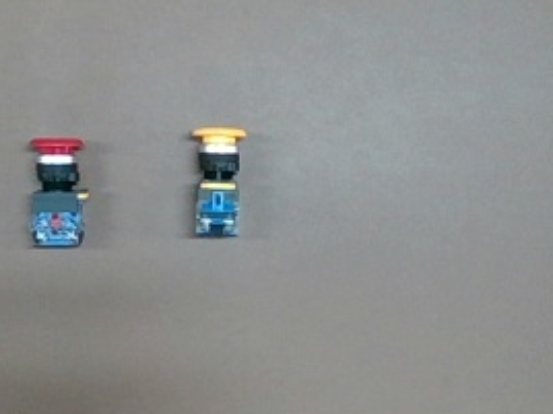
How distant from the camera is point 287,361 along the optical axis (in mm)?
603

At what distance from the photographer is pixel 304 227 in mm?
601

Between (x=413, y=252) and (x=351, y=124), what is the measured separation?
107 mm

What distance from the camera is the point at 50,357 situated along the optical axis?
58.4 cm

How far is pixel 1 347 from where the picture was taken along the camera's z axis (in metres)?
0.580

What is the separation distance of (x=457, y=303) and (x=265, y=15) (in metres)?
0.259

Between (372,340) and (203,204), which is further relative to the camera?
(372,340)

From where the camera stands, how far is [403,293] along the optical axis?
61.1cm

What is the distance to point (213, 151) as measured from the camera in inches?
22.23

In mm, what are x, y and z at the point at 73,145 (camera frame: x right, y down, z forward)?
(-144, -43, 556)

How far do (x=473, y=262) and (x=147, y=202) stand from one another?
0.249m

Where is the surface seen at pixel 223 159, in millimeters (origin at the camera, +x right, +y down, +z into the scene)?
(-38, -33, 567)

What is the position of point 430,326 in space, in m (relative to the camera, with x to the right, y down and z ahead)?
(0.116, 0.092, 0.614)

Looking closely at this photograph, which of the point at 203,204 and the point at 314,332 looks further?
the point at 314,332

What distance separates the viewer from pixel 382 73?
603 mm

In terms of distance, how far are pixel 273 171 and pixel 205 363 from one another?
0.153 metres

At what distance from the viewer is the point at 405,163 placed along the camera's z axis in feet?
1.993

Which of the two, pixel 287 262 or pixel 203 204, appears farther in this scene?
pixel 287 262

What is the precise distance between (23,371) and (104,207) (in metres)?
0.139

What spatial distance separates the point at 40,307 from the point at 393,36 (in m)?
0.330

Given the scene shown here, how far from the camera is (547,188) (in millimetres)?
619
